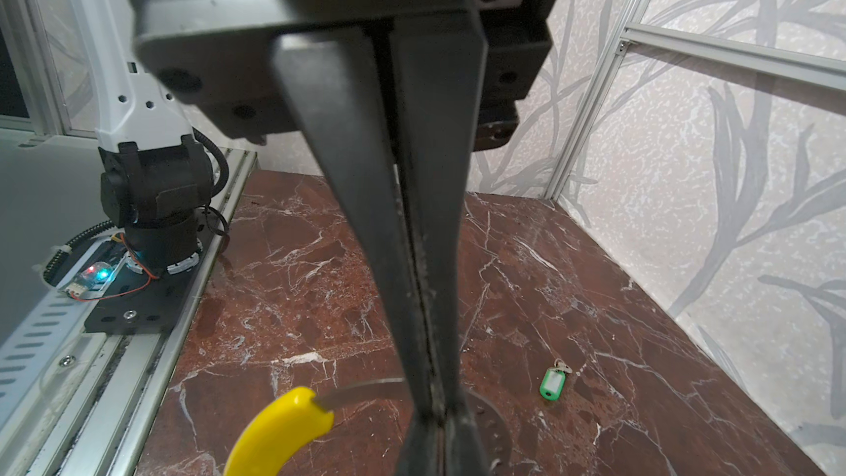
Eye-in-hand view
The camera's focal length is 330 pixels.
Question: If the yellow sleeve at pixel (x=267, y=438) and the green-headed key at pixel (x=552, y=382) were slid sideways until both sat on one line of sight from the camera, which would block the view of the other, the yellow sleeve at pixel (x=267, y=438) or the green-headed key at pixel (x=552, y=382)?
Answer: the yellow sleeve

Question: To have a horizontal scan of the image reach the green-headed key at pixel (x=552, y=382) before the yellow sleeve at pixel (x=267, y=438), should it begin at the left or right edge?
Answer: right

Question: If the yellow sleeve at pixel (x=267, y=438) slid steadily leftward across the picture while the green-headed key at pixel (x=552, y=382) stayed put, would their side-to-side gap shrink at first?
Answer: no

